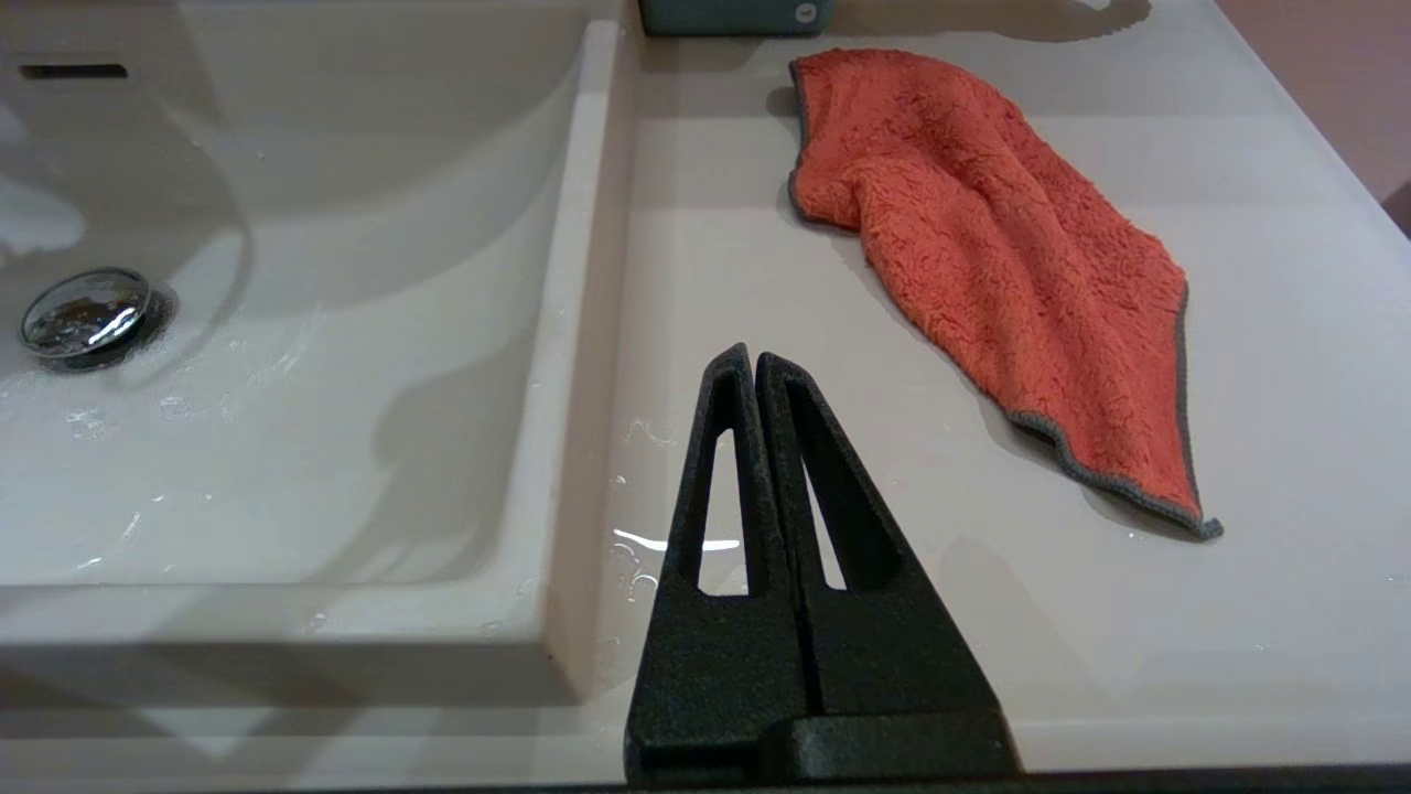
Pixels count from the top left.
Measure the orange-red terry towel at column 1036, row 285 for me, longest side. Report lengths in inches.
roughly 9.7 in

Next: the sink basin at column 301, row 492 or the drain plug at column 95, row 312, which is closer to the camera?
the sink basin

